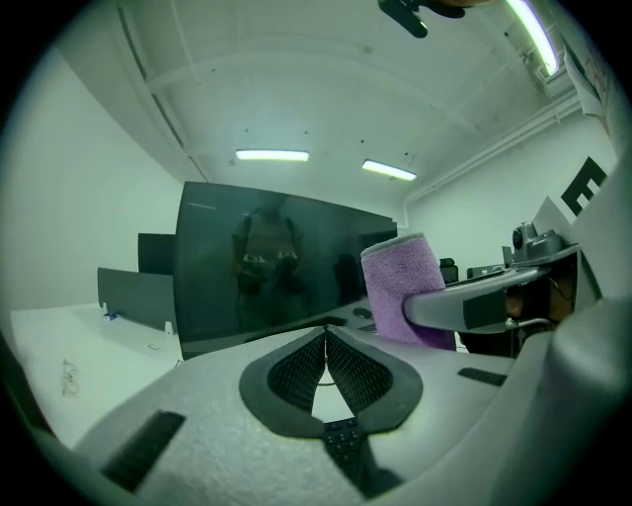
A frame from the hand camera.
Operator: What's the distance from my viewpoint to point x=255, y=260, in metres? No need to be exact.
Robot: 0.29 m
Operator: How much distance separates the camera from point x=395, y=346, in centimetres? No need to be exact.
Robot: 7 cm
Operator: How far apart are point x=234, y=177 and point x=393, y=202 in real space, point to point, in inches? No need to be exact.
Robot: 169 in
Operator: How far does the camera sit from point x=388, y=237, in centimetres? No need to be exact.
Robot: 48 cm
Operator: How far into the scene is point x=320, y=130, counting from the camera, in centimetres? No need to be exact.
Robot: 227 cm
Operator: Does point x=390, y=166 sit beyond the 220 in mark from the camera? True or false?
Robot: False
